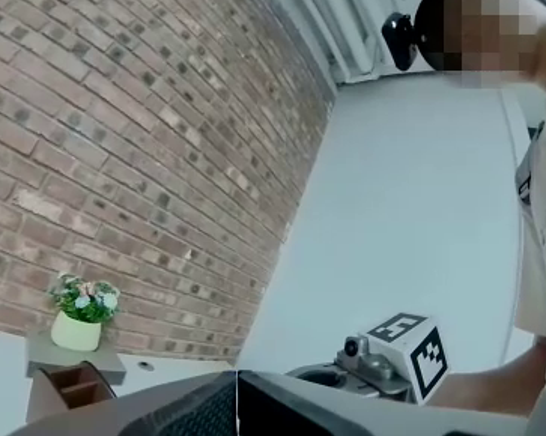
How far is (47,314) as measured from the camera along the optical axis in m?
0.38

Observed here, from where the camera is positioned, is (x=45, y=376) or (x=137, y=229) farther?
(x=137, y=229)

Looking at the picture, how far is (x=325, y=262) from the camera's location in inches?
41.97

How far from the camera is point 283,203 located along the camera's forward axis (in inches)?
46.58

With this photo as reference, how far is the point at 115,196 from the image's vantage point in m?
0.55

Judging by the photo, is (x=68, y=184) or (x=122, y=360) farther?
(x=122, y=360)

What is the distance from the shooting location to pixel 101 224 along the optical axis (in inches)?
20.28

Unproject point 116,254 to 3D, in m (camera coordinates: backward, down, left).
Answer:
(-0.549, 0.091, 0.445)

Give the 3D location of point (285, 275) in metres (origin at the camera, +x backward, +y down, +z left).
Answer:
(-1.128, 0.290, -0.065)

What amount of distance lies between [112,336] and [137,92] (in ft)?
2.46

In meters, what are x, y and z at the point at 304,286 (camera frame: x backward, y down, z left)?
(-1.052, 0.321, -0.156)

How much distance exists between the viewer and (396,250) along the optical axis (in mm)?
937

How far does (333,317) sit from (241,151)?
2.621 ft

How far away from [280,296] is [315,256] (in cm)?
26.3

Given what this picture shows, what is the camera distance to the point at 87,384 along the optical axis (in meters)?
0.23

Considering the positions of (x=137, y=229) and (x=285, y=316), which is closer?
(x=137, y=229)

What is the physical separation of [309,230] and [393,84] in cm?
117.4

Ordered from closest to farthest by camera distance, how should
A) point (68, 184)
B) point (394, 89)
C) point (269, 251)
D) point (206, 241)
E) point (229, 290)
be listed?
point (68, 184) → point (206, 241) → point (229, 290) → point (269, 251) → point (394, 89)

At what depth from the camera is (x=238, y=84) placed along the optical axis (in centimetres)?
88.6

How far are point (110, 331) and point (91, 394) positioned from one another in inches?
14.09

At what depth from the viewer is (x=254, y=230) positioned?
1026 millimetres

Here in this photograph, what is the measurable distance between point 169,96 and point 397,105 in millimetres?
1296

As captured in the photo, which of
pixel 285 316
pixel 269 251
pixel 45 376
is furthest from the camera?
pixel 269 251
